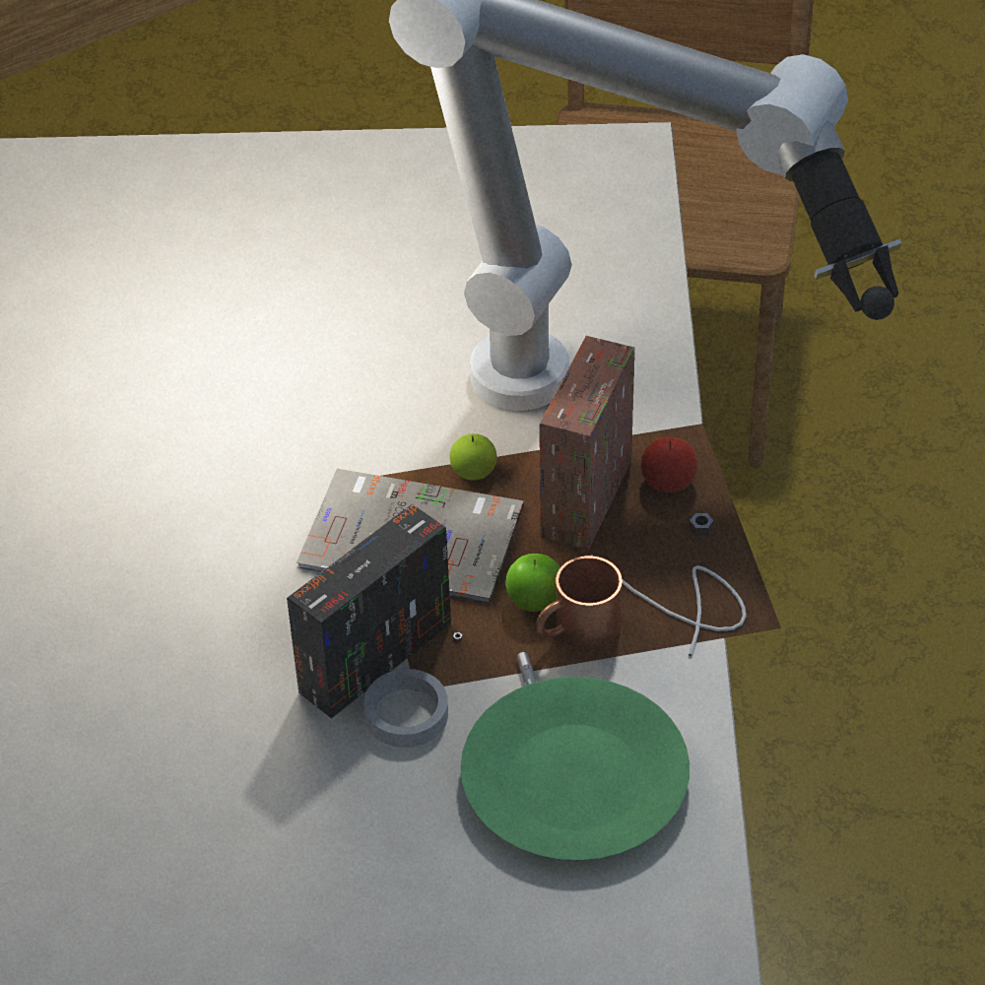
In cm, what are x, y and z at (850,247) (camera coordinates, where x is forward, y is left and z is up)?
(278.9, -41.9, 28.7)

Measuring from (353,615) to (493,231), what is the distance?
21.88 inches

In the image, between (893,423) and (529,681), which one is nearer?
(529,681)

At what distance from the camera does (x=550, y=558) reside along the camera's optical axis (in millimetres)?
2880

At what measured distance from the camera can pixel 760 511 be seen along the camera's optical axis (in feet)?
13.638

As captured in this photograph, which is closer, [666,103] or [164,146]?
[666,103]

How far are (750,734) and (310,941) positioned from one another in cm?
138.4

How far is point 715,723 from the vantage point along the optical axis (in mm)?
2774

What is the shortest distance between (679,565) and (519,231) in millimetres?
461

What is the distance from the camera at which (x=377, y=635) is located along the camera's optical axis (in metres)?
2.773

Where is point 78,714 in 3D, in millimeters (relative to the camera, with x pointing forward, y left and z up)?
(2803, 487, -261)

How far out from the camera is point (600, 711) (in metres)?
2.777

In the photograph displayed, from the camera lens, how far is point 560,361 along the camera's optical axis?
315.6 centimetres

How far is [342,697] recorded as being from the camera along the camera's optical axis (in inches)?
109.62

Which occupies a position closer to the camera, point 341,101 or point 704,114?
point 704,114

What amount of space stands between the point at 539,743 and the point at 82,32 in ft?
9.394

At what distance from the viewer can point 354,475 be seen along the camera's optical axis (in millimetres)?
3054
